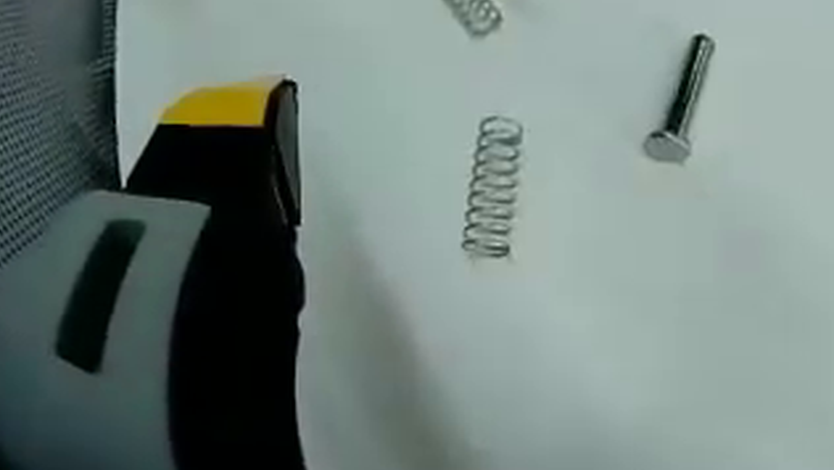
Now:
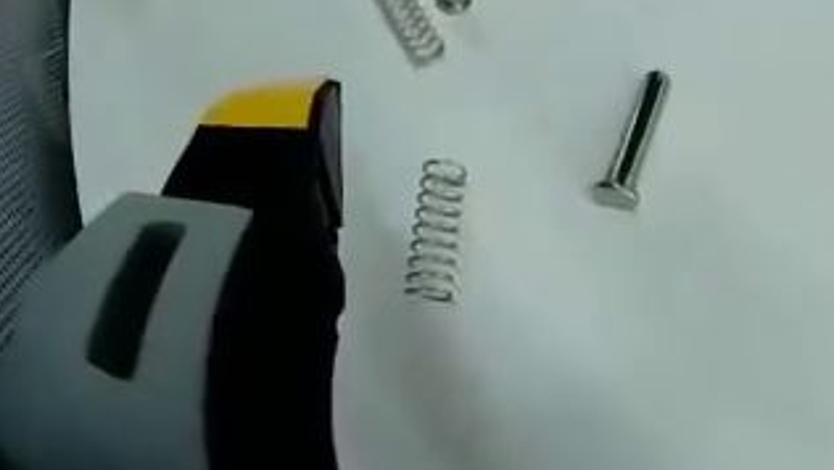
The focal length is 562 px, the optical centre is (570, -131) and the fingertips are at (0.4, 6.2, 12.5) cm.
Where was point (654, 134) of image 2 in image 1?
[701, 92]
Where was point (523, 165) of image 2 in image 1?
[578, 123]
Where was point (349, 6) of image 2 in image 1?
out of view
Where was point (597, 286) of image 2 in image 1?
[652, 234]
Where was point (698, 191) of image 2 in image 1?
[745, 149]
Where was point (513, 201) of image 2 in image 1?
[568, 157]
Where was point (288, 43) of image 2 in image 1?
[339, 27]
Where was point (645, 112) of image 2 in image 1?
[692, 72]
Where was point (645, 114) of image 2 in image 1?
[692, 74]
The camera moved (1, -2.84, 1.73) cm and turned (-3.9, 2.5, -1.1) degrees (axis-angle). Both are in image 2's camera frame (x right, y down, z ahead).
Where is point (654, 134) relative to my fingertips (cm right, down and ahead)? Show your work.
In image 1: (701, 92)
Lens distortion: too large to triangulate
Depth ≈ 21.3 cm
Right of the camera ≈ 3.5 cm
Down from the camera ≈ 11.0 cm
Offset = (right, down, depth) − fingertips = (3.5, 11.0, 21.3) − (0.4, 6.2, 12.5) = (3.1, 4.8, 8.8) cm
Is that point where the fingertips would close? no
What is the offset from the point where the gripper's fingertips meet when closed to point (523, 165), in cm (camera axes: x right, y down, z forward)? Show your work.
In image 1: (578, 123)
Lens distortion: too large to triangulate
Depth ≈ 19.6 cm
Right of the camera ≈ -1.8 cm
Down from the camera ≈ 11.5 cm
Offset = (right, down, depth) − fingertips = (-1.8, 11.5, 19.6) − (0.4, 6.2, 12.5) = (-2.2, 5.3, 7.1) cm
Is that point where the fingertips would close? no
